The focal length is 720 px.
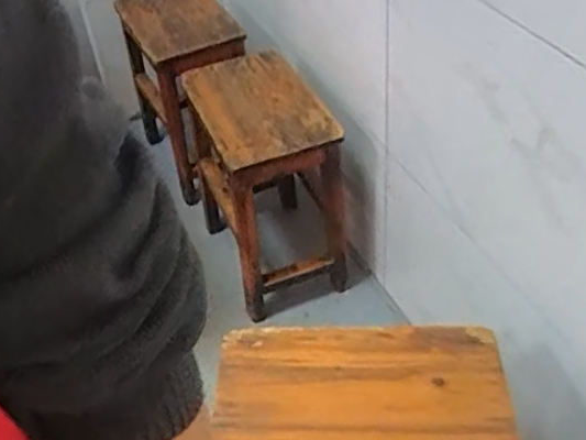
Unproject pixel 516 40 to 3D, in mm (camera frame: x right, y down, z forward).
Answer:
(289, -233, 941)

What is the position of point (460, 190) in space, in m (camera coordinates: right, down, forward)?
(0.281, -0.049, 1.218)

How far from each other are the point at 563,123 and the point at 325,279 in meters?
0.889

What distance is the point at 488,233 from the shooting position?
3.860ft

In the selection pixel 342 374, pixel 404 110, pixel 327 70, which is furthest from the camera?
pixel 327 70

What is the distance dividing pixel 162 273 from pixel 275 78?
4.465 feet

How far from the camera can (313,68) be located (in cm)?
160.3

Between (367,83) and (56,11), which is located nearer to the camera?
(56,11)

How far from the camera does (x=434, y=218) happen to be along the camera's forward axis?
1.322 metres

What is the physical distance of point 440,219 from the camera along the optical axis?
1304 millimetres

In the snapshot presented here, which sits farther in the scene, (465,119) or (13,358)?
(465,119)

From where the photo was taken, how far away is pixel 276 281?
1590mm

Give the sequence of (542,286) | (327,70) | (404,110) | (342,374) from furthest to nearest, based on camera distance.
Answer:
(327,70), (404,110), (542,286), (342,374)

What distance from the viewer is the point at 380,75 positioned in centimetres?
134.6

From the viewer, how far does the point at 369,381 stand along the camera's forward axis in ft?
3.184

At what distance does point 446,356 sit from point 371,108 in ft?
1.974

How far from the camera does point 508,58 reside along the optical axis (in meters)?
0.979

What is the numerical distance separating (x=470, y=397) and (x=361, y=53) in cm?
72.1

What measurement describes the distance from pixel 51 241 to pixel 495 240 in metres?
1.024

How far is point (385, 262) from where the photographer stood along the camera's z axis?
160.9 centimetres

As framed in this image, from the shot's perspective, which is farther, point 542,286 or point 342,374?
point 542,286

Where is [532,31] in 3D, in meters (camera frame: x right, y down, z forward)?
(0.297, -0.234, 0.901)

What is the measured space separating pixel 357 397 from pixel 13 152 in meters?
0.813
